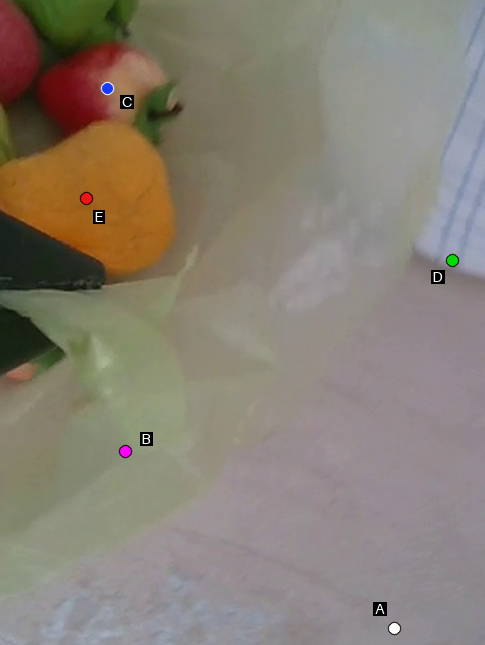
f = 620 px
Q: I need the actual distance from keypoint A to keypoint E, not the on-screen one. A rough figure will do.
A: Roughly 250 millimetres
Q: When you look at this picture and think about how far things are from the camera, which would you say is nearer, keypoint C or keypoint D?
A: Keypoint C
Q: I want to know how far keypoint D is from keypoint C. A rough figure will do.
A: Roughly 216 millimetres
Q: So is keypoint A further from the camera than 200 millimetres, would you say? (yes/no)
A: Yes
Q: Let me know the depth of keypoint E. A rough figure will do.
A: Roughly 271 millimetres
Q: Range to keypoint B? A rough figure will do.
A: Roughly 303 millimetres
